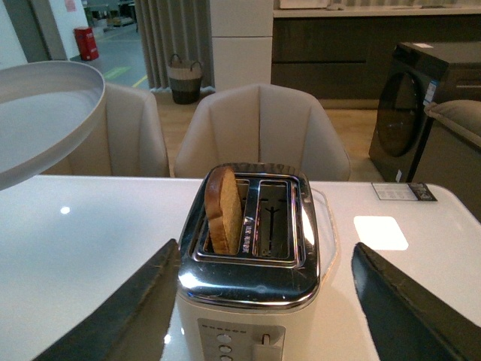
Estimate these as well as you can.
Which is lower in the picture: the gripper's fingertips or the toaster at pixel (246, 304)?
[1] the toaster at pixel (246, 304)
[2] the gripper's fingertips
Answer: [1] the toaster at pixel (246, 304)
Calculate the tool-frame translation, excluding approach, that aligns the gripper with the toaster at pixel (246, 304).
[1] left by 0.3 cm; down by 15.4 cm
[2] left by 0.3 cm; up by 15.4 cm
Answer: [1] left by 0.3 cm; down by 15.4 cm
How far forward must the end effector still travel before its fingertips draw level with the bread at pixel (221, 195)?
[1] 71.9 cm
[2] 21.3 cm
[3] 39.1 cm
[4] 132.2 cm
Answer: [2] 21.3 cm
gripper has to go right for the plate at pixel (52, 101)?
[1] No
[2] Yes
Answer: [1] No
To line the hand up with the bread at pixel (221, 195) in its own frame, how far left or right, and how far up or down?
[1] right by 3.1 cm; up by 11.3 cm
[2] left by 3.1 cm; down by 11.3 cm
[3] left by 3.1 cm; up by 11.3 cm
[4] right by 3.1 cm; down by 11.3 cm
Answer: [2] left by 3.1 cm; down by 11.3 cm
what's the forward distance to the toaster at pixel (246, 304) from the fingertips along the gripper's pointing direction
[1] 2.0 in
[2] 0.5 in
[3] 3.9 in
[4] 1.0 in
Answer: [3] 3.9 in
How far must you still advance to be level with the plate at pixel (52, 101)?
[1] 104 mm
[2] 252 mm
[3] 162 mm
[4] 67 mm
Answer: [2] 252 mm
